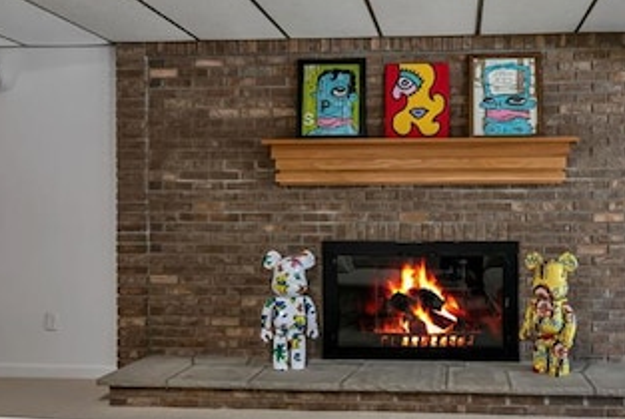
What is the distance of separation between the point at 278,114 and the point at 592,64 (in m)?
2.07

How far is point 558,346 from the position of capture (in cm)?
338

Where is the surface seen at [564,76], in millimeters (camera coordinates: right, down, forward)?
(1619, -854, 3758)

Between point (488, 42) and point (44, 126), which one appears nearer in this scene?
point (488, 42)

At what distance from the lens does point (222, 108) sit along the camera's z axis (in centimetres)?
432

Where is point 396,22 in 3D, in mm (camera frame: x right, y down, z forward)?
(523, -1113, 3703)

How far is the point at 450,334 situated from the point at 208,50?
8.11ft

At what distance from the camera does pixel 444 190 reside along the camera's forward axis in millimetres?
3928

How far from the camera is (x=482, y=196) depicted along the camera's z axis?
3868 mm

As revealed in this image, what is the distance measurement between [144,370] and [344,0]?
2478mm

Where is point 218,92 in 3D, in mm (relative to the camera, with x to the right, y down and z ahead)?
(-588, -771, 4327)

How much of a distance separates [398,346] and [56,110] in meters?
2.81

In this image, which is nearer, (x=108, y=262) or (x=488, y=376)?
(x=488, y=376)

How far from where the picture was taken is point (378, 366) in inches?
150

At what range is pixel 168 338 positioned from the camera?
170 inches

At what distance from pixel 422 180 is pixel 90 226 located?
228cm

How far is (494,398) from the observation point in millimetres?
3250

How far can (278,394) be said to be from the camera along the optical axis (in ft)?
11.7

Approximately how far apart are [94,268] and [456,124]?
2617 millimetres

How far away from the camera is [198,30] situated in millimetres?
4100

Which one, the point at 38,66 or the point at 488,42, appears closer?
the point at 488,42
